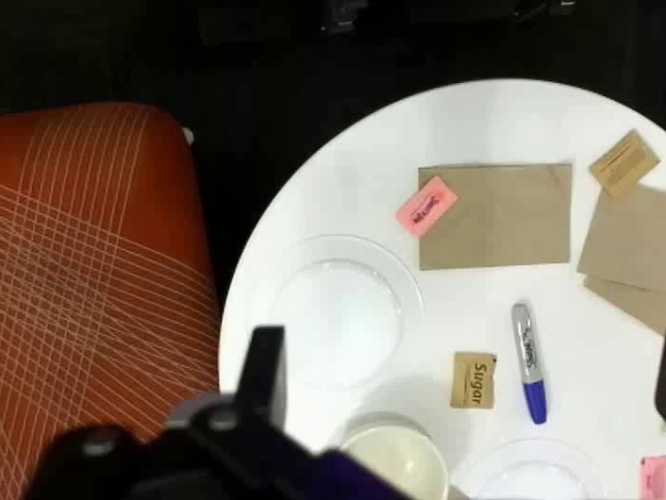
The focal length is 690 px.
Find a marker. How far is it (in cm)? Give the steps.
Position in the image: (521, 317)
Edges: (518, 302), (541, 424)
Size in the image = √((541 − 518)² + (424 − 302)²) = 124 px
Physical size ≈ 13.7 cm
Distance from the camera = focal length × physical size / size in the image = 690 × 13.7 / 124 = 76.2 cm
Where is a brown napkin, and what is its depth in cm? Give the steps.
Position in the image: (505, 227)
Edges: (441, 217), (569, 215)
Size in the image = √((569 − 441)² + (217 − 215)²) = 128 px
Physical size ≈ 13.5 cm
Distance from the camera = focal length × physical size / size in the image = 690 × 13.5 / 128 = 72.8 cm
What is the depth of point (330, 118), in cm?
136.0
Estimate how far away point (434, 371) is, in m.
0.750
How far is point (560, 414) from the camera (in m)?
0.775
